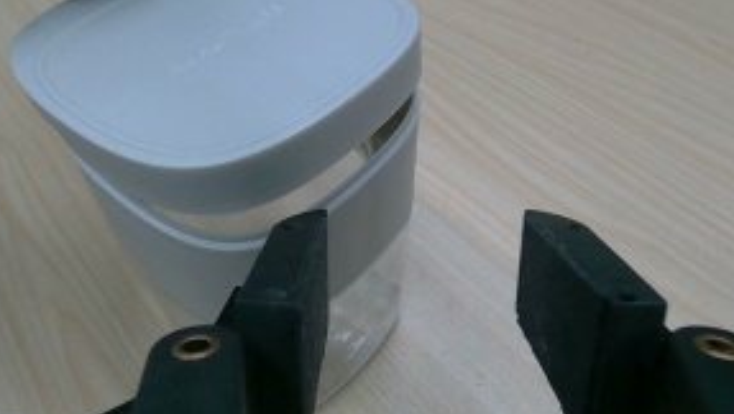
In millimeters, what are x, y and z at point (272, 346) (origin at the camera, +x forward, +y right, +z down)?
(73, -12, 18)

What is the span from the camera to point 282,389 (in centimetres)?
7.5

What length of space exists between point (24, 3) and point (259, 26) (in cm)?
28.8

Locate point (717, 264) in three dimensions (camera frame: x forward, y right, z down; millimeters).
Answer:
(227, 146, 24)

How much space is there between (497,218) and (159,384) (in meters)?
0.195

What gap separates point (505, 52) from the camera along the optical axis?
0.315 metres

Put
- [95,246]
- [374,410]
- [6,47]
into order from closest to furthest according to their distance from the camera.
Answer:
1. [374,410]
2. [95,246]
3. [6,47]

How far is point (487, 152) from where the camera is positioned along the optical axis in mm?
266

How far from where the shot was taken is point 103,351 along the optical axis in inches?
7.90

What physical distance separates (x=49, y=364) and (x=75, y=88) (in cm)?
12.6

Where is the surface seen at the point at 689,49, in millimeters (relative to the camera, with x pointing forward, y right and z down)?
(320, 188, -91)

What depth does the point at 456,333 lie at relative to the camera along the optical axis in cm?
20.6

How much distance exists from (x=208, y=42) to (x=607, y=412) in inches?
4.29

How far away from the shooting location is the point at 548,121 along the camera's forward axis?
0.280 metres

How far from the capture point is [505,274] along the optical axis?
0.223 m

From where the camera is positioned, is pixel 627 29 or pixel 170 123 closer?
pixel 170 123

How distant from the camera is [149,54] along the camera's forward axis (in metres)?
0.124

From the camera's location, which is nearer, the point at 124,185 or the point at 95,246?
the point at 124,185

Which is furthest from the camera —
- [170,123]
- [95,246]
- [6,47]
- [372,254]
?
[6,47]

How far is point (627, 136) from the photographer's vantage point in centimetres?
27.4

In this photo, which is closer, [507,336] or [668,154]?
[507,336]

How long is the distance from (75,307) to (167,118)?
136 mm

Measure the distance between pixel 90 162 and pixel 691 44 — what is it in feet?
1.099
